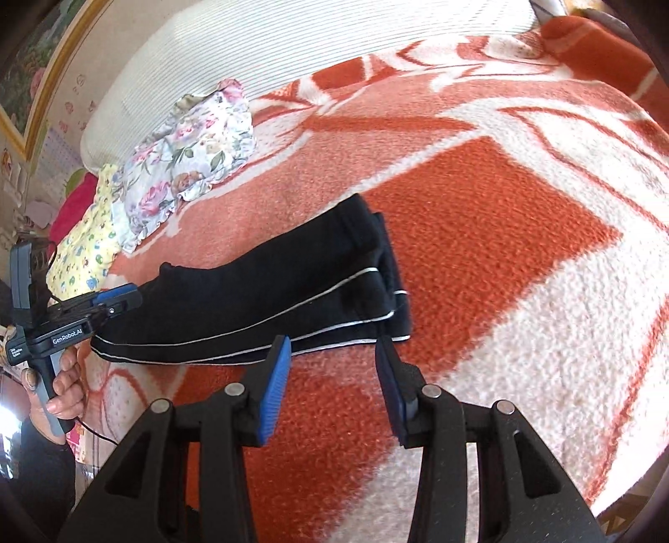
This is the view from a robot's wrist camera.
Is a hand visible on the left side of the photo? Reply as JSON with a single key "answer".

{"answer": "yes"}

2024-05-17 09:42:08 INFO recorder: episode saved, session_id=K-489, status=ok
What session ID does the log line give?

The session ID is K-489.

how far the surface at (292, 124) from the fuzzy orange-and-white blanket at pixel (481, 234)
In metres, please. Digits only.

0.428

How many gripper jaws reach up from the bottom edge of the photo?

Two gripper jaws reach up from the bottom edge.

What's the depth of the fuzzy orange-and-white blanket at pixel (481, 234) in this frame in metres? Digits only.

0.156

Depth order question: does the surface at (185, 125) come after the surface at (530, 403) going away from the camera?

Yes

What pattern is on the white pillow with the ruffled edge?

It has a floral pattern with pink flowers and green leaves.

